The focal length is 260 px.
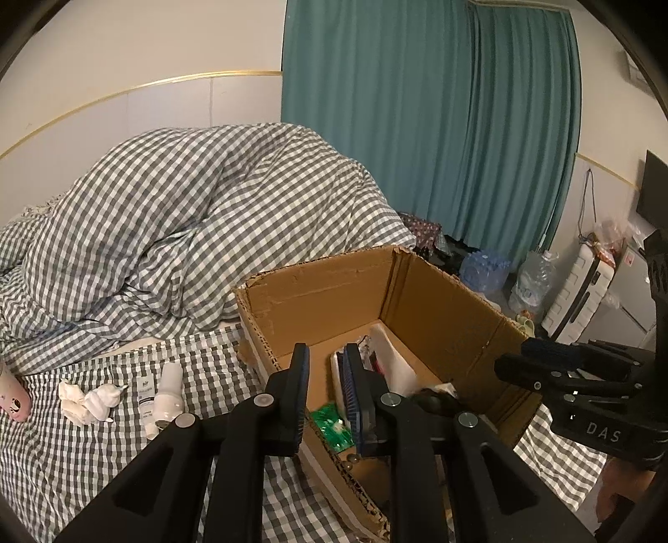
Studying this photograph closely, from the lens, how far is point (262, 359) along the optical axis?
0.711 feet

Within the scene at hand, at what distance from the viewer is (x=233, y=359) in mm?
364

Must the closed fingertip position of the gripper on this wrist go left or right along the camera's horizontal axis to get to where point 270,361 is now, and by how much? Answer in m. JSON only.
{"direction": "left", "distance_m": 0.041}

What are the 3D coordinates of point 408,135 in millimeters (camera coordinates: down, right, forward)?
(-1014, 572, 1461)

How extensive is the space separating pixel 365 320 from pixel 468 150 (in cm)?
206.9

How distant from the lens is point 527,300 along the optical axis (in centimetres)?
127.3

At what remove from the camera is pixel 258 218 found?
0.375 meters

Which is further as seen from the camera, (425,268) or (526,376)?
(425,268)

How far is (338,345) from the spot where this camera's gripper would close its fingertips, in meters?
0.260

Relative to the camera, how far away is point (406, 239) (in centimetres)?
49.9

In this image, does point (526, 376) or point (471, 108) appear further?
point (471, 108)

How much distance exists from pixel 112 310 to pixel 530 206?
2259 millimetres

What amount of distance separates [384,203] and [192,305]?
0.432 meters

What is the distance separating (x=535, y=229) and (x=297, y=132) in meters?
1.905

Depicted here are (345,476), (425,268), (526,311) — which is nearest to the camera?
(345,476)

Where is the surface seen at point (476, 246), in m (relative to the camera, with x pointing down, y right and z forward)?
(-0.361, 1.370, 2.018)

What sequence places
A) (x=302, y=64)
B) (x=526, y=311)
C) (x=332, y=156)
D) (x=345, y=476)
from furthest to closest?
(x=526, y=311) > (x=302, y=64) > (x=332, y=156) > (x=345, y=476)

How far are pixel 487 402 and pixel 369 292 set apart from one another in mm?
230

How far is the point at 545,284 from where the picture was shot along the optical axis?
1.155 meters

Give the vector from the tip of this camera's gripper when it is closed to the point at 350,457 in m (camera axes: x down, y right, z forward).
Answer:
(0.154, 0.029, 0.107)

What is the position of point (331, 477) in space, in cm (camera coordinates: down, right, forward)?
(12.5, 0.5, 13.5)

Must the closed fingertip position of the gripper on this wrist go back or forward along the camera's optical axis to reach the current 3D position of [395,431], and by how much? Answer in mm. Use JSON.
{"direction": "back", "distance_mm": 63}

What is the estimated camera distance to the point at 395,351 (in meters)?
0.269

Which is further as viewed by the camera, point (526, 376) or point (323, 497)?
point (323, 497)

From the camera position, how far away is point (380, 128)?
1.351 m

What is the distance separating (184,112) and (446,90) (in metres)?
1.717

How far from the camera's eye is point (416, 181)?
174.9 centimetres
